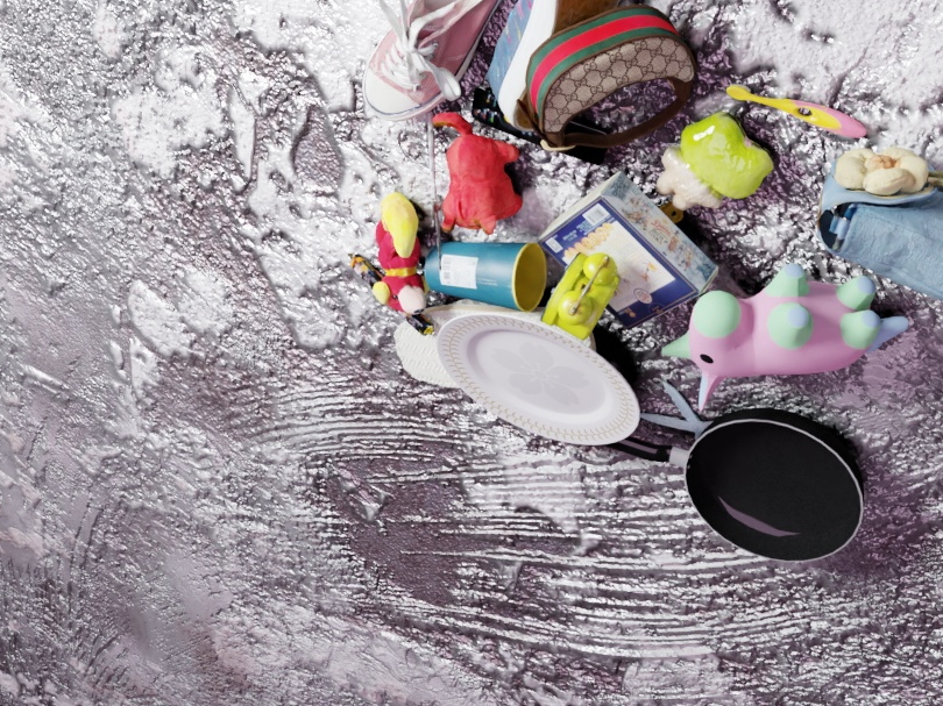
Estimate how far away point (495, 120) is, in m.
1.088
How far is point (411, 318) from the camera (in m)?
1.257
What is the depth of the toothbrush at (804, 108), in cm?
100.1
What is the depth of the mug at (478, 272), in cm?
119.6
